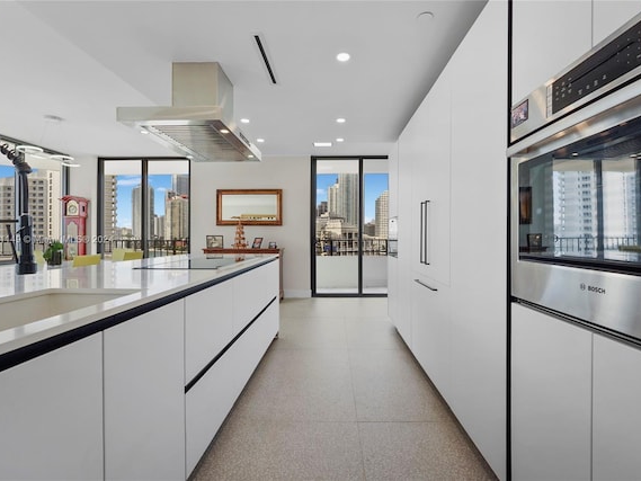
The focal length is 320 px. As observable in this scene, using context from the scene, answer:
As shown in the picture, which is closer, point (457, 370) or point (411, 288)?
point (457, 370)

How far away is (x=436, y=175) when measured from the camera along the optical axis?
215cm

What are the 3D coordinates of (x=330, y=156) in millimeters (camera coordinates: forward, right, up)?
(6114, 204, 1635)

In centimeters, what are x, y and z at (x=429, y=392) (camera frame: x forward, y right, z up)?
(231, 81, -112)

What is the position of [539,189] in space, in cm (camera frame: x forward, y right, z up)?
(115, 81, 19)

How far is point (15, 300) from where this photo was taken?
3.98ft

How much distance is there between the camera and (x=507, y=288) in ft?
4.33

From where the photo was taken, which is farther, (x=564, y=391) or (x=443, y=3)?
(x=443, y=3)

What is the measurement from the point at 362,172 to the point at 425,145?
3760 mm

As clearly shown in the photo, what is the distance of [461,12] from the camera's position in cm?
202

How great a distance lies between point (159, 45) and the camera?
97.1 inches

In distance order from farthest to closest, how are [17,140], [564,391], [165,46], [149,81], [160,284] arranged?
1. [17,140]
2. [149,81]
3. [165,46]
4. [160,284]
5. [564,391]

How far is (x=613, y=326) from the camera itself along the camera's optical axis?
0.84 metres

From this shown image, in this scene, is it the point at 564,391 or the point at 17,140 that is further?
the point at 17,140

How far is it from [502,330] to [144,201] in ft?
23.2

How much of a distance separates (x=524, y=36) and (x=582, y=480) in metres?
1.54

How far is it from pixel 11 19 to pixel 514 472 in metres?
4.13

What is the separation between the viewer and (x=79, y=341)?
81 cm

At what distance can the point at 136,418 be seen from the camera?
104cm

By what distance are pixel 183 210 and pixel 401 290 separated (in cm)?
501

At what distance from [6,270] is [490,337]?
2.71 metres

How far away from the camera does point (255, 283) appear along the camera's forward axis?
2.58 m

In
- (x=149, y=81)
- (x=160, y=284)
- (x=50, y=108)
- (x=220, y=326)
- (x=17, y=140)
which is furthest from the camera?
(x=17, y=140)
